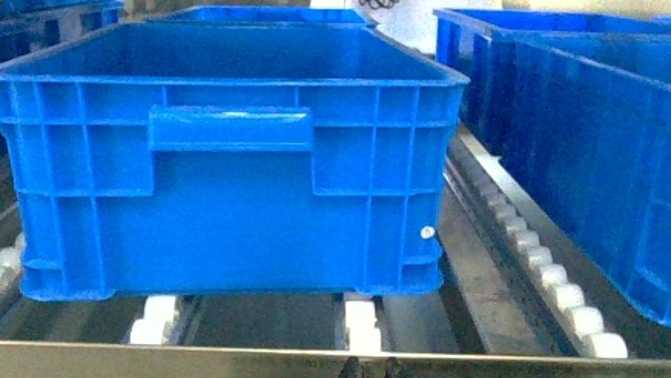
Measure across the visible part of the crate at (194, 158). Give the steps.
Real size ≈ 29.3 cm
Opposite edges: (11, 162), (444, 154)
Size in pixels = √((444 − 11)² + (162 − 154)²) = 433 px
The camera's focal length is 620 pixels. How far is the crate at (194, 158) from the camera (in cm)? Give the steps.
Depth = focal length × real size ÷ size in pixels = 620 × 29.3 ÷ 433 = 42.0 cm
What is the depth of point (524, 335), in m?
0.39
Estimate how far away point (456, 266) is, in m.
0.48
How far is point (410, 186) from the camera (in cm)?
43.5
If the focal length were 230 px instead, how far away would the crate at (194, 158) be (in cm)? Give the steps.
Depth = focal length × real size ÷ size in pixels = 230 × 29.3 ÷ 433 = 15.6 cm
